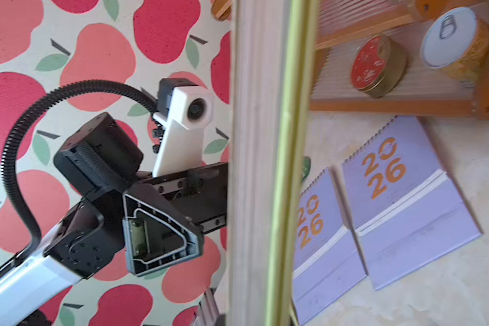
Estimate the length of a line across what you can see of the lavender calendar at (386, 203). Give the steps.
Physical size ≈ 15.2 cm
Edge pixels: (352, 222), (446, 172)
Size in the image = sqrt((446 - 352)^2 + (222 - 172)^2) = 106 px
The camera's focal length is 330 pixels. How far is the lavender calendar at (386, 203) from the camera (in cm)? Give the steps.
Distance from the camera = focal length * physical size / size in the image = 330 * 15.2 / 106 = 47.3 cm
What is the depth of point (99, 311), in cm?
84.6
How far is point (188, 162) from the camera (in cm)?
28.7
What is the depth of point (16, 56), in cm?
69.9
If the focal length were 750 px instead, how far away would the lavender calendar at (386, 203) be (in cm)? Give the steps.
Distance from the camera = focal length * physical size / size in the image = 750 * 15.2 / 106 = 107.5 cm
